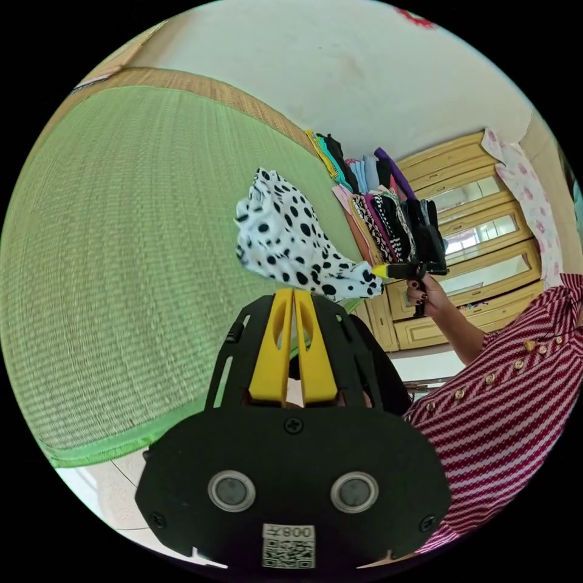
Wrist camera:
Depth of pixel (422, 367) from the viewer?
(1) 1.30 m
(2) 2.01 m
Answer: (1) 1.30 m
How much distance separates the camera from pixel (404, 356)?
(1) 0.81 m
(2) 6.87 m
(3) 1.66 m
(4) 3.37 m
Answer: (3) 1.66 m
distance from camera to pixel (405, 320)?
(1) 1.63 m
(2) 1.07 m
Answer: (1) 1.63 m
